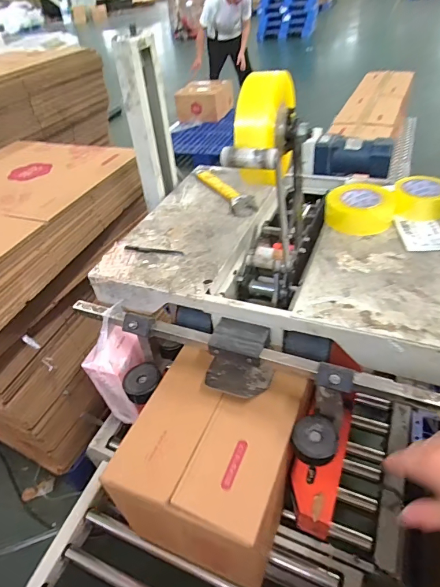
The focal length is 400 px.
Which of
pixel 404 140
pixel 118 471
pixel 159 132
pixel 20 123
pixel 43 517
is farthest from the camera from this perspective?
pixel 404 140

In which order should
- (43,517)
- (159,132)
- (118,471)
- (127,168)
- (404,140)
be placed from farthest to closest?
(404,140) > (43,517) > (127,168) > (159,132) > (118,471)

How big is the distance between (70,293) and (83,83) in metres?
1.029

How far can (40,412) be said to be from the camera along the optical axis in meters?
1.099

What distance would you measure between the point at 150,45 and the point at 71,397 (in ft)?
3.192

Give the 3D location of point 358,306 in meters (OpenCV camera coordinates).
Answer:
(0.229, 0.021, 0.653)

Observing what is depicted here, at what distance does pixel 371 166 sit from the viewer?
0.985 meters

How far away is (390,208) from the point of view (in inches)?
31.39

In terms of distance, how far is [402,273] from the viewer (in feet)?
2.269

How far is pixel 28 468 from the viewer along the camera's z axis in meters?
1.422

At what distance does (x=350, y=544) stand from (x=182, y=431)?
1.331 ft

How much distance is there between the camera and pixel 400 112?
1.721 m

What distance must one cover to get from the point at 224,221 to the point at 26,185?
1.848 feet

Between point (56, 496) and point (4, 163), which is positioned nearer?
point (4, 163)

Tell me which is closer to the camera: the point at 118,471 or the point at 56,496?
the point at 118,471

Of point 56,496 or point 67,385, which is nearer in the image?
point 67,385

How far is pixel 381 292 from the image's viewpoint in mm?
672

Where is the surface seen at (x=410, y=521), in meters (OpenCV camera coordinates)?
(0.181, 0.217, 0.376)

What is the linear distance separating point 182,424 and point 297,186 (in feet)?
1.504

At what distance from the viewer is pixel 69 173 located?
3.659 ft

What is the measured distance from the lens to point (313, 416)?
2.215 feet

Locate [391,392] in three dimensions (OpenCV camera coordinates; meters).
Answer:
(0.256, 0.147, 0.588)

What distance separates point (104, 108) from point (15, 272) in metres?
1.208
